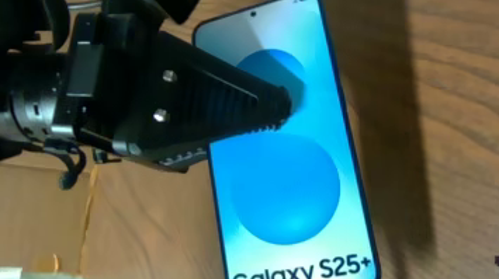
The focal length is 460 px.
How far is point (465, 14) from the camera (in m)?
0.217
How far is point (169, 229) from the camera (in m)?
0.509
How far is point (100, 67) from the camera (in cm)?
21.4
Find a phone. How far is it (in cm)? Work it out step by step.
Location: (293, 219)
Edges: (210, 161), (350, 139)
Apparent size = √((350 - 210)² + (161 - 139)²) = 142 px
Physical size ≈ 7.2 cm
Distance = focal length · physical size / apparent size = 460 · 7.2 / 142 = 23.3 cm
